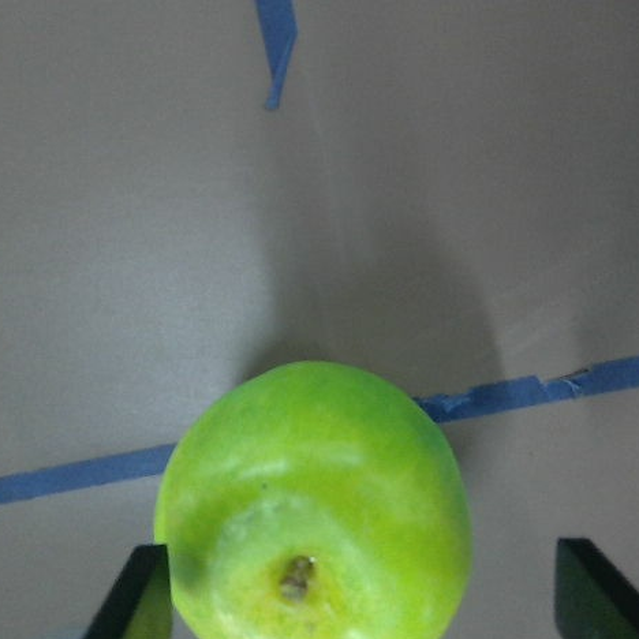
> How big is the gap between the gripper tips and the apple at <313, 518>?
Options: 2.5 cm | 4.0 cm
2.5 cm
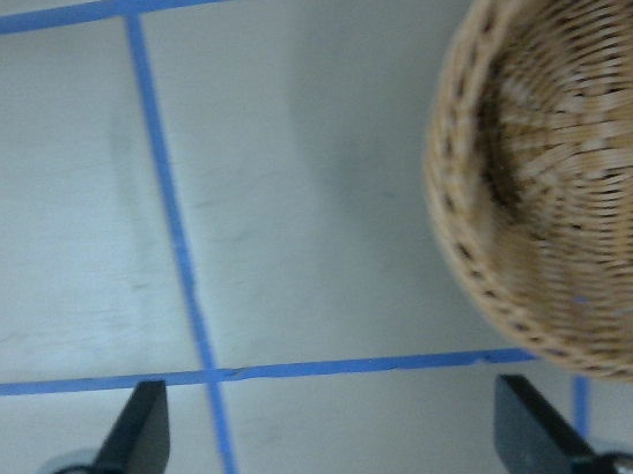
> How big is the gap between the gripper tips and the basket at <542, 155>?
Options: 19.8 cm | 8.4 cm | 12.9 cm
19.8 cm
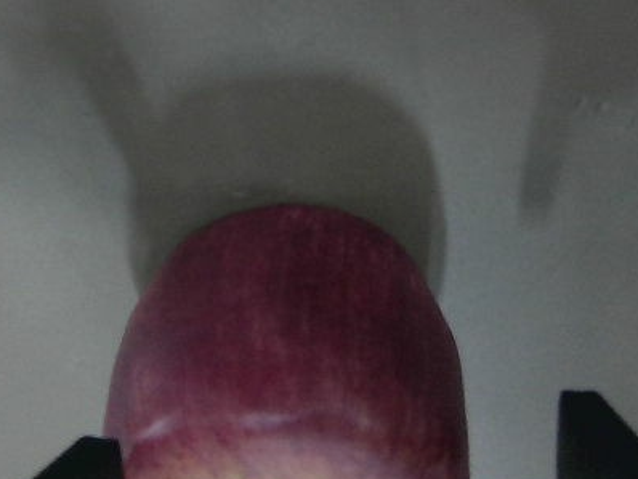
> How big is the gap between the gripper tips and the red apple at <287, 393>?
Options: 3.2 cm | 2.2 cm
3.2 cm
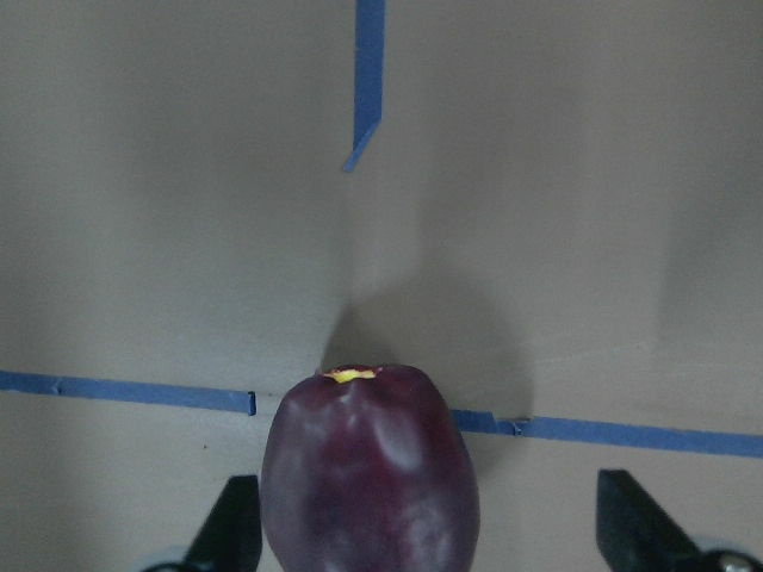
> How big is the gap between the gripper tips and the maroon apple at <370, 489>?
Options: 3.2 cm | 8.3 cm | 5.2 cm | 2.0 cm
2.0 cm
